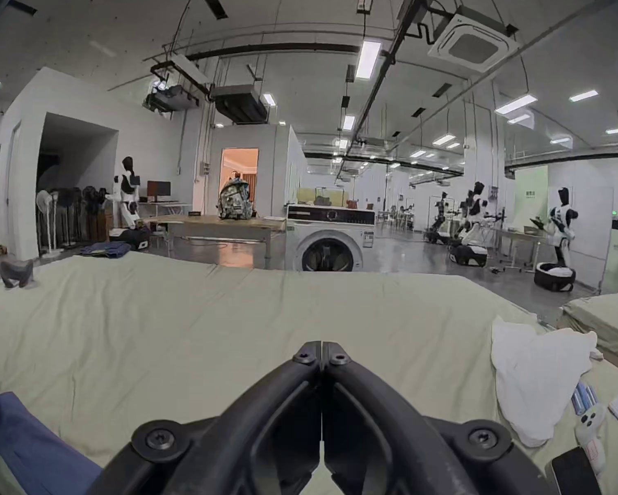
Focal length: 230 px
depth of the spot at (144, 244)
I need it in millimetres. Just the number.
3252

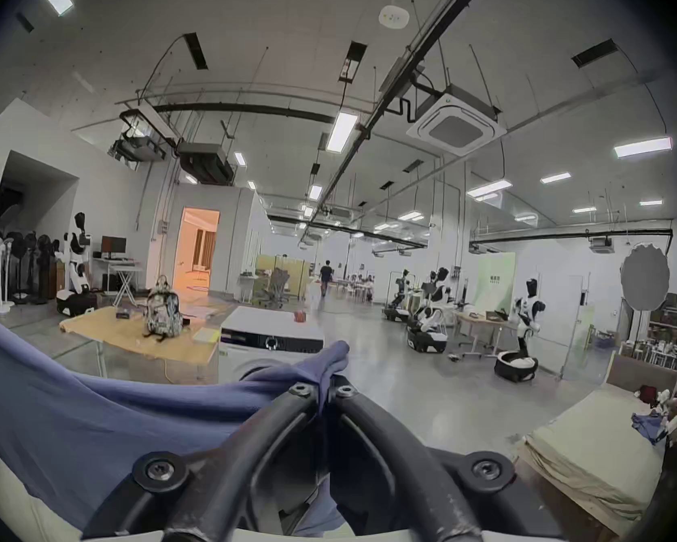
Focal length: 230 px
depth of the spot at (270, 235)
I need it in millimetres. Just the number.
7628

